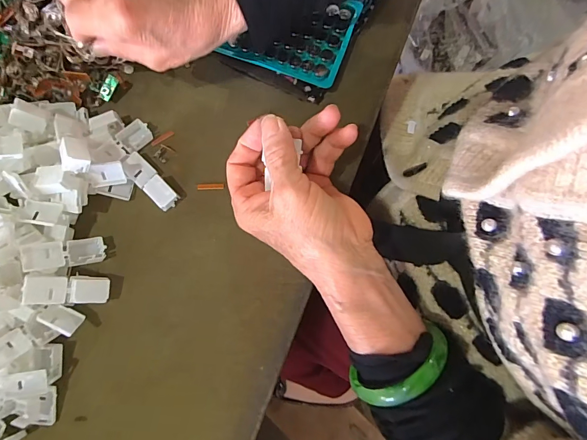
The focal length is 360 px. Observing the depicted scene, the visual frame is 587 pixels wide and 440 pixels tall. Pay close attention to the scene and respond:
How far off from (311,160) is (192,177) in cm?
10.1

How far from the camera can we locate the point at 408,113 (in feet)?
1.33

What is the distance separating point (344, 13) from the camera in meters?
0.33

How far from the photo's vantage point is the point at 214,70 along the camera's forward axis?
32.3 centimetres

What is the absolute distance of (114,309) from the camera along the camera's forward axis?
27.1cm

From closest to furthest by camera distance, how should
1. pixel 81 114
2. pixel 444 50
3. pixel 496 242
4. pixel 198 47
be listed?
pixel 496 242 < pixel 198 47 < pixel 81 114 < pixel 444 50

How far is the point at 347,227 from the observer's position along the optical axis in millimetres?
237

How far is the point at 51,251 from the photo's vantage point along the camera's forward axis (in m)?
0.25

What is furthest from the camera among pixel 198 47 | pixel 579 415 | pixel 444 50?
pixel 444 50

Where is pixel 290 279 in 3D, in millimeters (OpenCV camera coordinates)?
(-3, 47, 285)

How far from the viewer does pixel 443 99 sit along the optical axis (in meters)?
0.41

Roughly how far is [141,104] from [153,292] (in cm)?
16.5

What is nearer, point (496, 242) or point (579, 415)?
point (579, 415)

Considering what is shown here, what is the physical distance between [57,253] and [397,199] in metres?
0.28

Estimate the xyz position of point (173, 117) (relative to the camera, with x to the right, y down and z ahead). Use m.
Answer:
(-0.106, -0.091, 0.314)

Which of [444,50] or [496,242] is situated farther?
[444,50]

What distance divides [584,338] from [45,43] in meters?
0.40

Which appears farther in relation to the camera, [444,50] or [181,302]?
[444,50]

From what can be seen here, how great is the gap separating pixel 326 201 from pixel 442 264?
0.439ft

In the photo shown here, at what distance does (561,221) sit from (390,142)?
8.71 inches

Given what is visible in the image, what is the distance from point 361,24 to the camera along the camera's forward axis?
342 mm

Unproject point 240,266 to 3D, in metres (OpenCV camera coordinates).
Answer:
(-0.042, 0.037, 0.286)

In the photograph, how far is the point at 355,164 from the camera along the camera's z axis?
314mm
